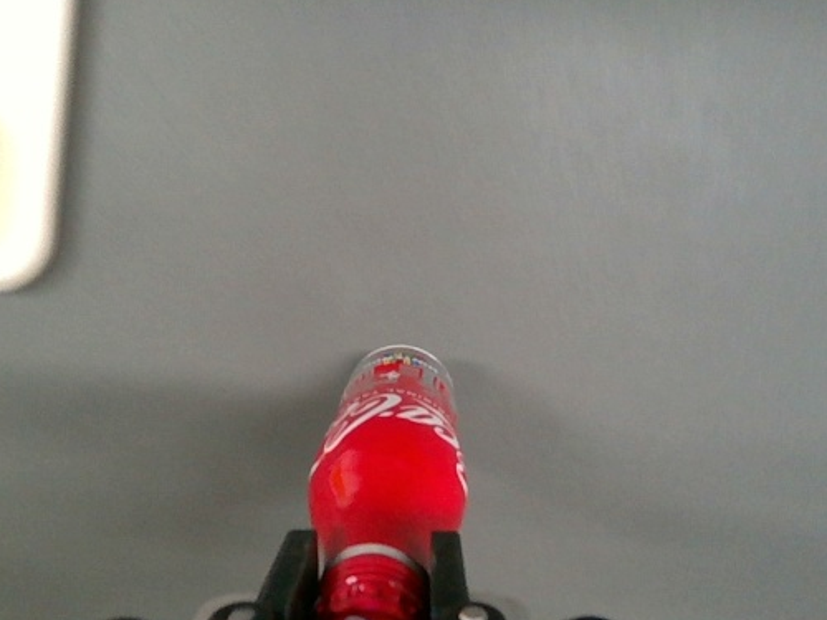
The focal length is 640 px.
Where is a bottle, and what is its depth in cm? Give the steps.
Location: (387, 478)
Endpoints: (312, 525), (458, 526)
Size in the image = sqrt((458 - 312)^2 + (526 - 525)^2) = 146 px
True size: about 3.9 cm
Distance from the camera = focal length * true size / size in the image = 640 * 3.9 / 146 = 17.1 cm
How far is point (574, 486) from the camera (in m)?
0.361
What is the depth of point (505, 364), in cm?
35.3
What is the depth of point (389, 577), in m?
0.131
